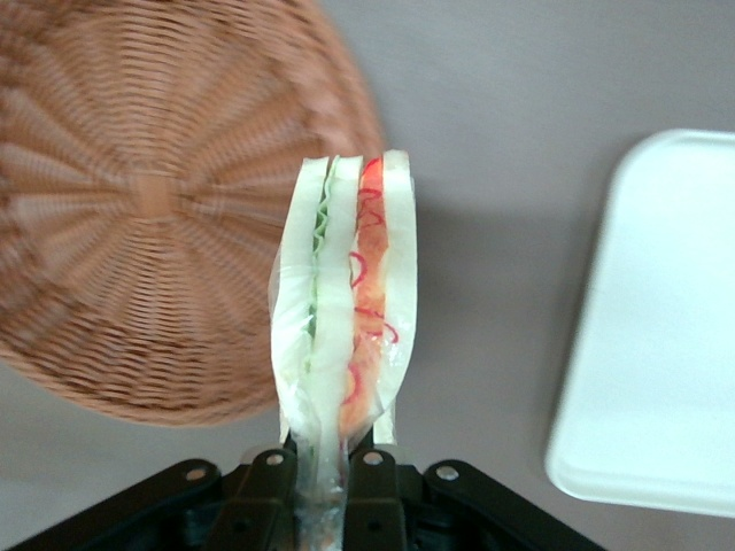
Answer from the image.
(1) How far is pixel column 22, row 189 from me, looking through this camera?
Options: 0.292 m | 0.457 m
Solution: 0.292 m
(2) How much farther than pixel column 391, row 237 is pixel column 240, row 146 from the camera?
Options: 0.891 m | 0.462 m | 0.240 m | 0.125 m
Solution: 0.125 m
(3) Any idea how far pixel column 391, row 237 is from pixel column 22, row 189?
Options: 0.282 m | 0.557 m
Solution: 0.282 m
